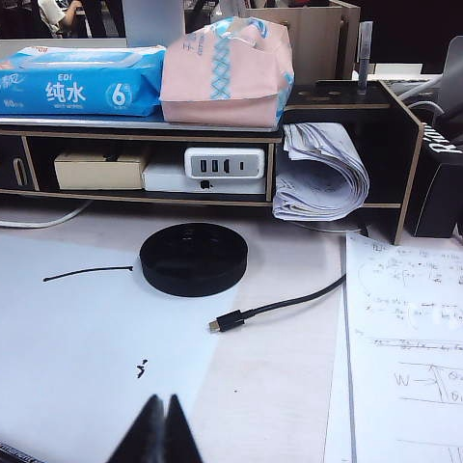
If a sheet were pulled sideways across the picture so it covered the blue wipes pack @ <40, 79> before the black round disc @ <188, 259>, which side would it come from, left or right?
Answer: left
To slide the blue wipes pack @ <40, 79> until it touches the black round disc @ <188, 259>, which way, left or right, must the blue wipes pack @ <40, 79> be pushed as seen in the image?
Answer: right
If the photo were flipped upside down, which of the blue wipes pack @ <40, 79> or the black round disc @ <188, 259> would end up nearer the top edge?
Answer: the black round disc
